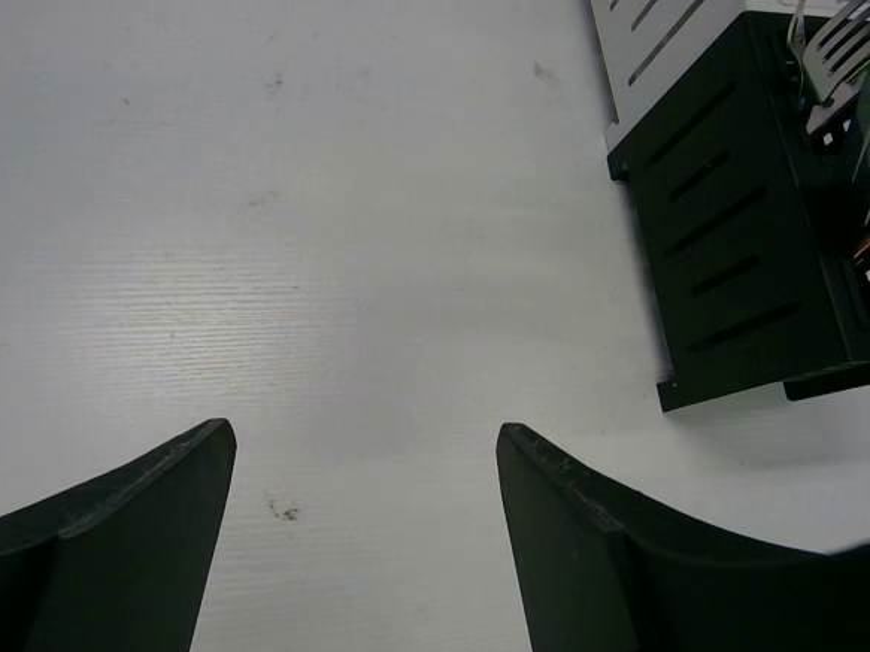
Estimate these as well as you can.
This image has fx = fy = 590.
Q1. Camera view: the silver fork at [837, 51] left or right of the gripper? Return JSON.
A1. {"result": "right"}

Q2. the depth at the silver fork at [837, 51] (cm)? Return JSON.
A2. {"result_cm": 24.3}

